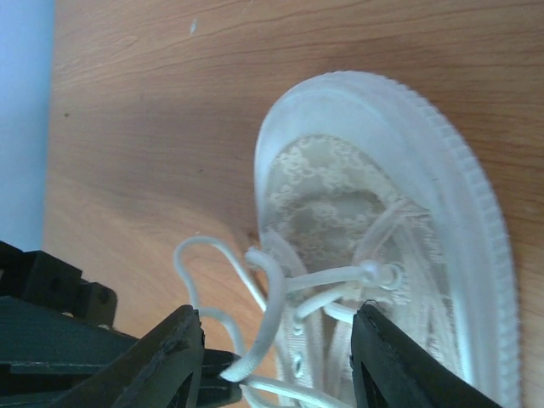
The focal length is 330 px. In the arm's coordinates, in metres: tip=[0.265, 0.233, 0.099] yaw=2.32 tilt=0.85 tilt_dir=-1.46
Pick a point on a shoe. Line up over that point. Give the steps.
Shoe: pixel (393, 156)
Where the gripper would land: (344, 296)
Gap right in the image ≈ 0.017 m
Gap up in the image ≈ 0.050 m
Image right, in the arm's axes = (cos(yaw), sin(yaw)) = (cos(2.32), sin(2.32)) = (-0.681, 0.732)
Image up, in the arm's axes = (-sin(yaw), cos(yaw)) = (-0.732, -0.681)
Move = gap right × image right + gap up × image up = 0.017 × (-0.681, 0.732) + 0.050 × (-0.732, -0.681) = (-0.048, -0.022) m
Goal = tip + move = (0.265, 0.233) + (-0.048, -0.022) = (0.217, 0.211) m
Length of the move = √((-0.048)² + (-0.022)²) = 0.053 m
Lined up before the move (within 0.02 m)? 0.053 ≥ 0.02, so no
